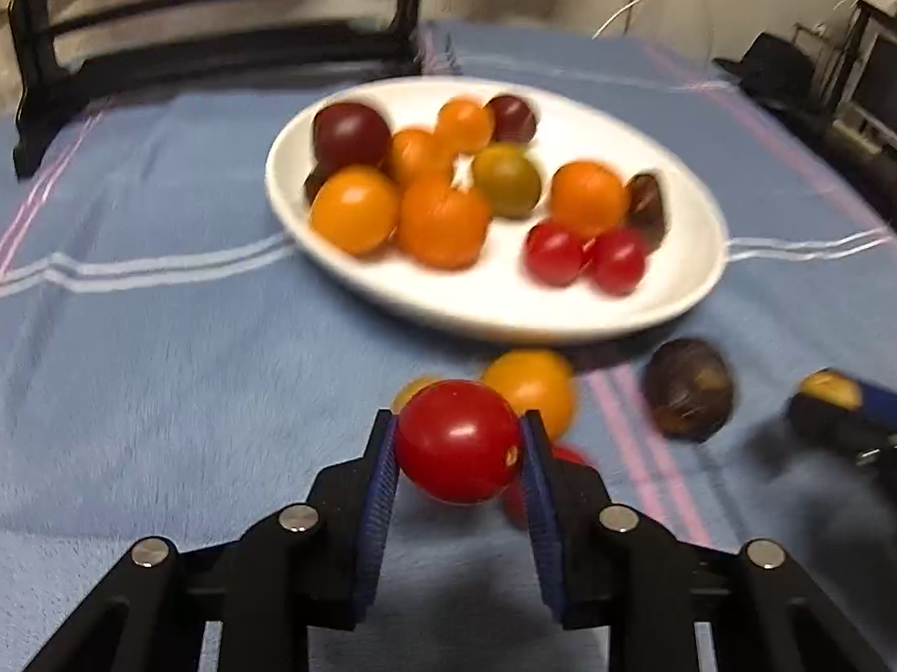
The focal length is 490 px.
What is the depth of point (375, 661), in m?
0.116
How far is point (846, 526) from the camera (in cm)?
15.2
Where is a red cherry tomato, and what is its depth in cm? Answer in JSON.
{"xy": [457, 441], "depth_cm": 10.2}
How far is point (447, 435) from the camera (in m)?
0.102
